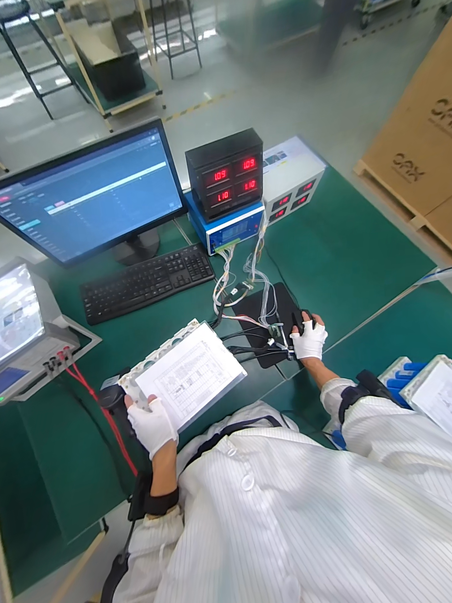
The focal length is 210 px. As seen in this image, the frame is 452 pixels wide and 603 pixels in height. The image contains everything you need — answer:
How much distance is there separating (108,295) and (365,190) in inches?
81.92

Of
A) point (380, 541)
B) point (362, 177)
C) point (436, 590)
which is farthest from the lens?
point (362, 177)

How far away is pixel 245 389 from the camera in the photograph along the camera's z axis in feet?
2.154

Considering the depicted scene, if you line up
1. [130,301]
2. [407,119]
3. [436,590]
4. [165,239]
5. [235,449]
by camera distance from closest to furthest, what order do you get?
[436,590] < [235,449] < [130,301] < [165,239] < [407,119]

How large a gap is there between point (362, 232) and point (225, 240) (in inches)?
19.76

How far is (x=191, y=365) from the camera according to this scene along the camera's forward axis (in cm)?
51.3

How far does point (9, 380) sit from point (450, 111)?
87.95 inches

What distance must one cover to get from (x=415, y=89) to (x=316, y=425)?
1.907m

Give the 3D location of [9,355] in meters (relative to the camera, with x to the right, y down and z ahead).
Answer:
(-0.492, 0.123, 0.483)

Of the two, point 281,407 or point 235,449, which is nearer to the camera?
point 235,449

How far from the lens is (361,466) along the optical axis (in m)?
0.279

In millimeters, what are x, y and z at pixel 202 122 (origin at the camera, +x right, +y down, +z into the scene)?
(-235, -1756, 2085)

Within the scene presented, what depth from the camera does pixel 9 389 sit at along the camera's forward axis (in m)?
0.529

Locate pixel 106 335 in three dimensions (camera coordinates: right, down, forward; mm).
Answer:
(-392, 110, 696)

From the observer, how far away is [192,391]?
49.7 centimetres

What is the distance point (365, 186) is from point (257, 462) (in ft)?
7.073

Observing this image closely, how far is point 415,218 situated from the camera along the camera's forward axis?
156.8 cm

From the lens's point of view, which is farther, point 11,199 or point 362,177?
point 362,177

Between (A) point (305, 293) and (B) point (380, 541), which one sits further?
(A) point (305, 293)

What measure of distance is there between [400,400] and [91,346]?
3.038ft

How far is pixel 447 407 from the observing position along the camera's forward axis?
551mm

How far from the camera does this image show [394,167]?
1.519 meters

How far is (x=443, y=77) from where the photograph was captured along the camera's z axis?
3.668 ft
